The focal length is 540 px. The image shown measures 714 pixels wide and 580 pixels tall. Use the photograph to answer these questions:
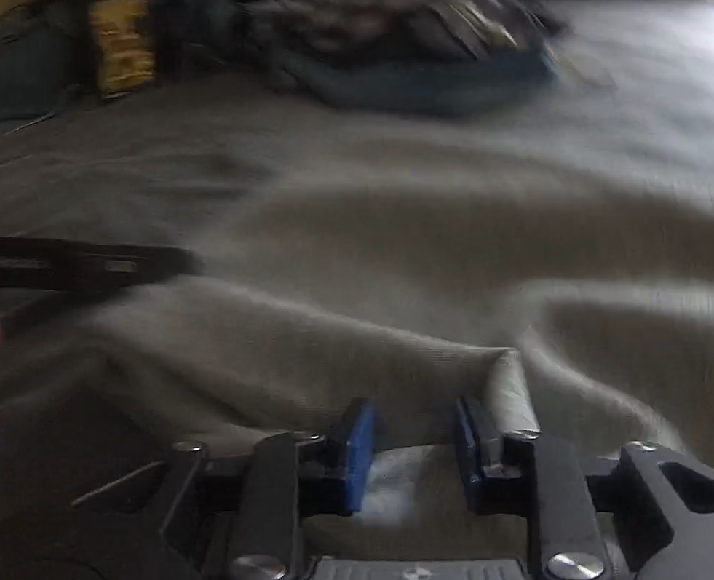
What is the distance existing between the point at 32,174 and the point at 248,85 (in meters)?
0.264

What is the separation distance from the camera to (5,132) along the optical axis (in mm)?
613

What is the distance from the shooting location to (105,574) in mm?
53

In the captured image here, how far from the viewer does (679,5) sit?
0.870 meters

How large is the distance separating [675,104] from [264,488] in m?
0.546

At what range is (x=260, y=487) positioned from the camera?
76 millimetres

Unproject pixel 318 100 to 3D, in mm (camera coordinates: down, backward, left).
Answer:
(-188, -522, 41)

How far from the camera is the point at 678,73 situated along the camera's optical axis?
0.527 metres

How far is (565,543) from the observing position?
0.195 ft

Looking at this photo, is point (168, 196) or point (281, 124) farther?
point (281, 124)

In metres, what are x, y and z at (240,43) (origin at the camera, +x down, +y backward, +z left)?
(-0.303, -0.617, 0.151)

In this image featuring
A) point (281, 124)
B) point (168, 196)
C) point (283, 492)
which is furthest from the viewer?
point (281, 124)

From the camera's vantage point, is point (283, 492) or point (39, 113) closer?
point (283, 492)

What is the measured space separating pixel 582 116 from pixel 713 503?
45.0 centimetres

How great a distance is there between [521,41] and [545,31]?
134 millimetres

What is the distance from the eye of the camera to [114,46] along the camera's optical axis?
607 millimetres

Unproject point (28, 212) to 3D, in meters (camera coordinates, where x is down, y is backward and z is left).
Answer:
(-0.066, -0.417, 0.293)

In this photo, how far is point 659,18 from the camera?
2.474ft

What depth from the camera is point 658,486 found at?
2.61 inches

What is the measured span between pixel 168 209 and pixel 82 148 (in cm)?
22.8

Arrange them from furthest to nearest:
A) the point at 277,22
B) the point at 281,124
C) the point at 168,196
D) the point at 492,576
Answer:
1. the point at 277,22
2. the point at 281,124
3. the point at 168,196
4. the point at 492,576

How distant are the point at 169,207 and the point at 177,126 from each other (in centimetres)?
17.5
